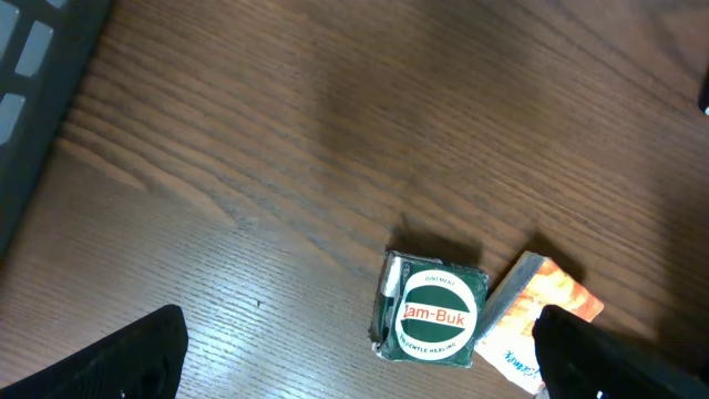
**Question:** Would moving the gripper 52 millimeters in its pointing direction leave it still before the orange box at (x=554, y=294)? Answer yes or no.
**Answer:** yes

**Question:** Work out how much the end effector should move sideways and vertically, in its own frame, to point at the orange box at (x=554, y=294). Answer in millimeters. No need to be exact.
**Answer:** right: 123, down: 77

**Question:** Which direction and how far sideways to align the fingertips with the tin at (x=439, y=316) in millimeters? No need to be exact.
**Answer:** right: 50

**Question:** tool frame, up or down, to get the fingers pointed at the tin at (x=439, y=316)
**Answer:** down

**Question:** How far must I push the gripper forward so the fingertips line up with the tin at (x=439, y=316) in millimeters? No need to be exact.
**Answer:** 92

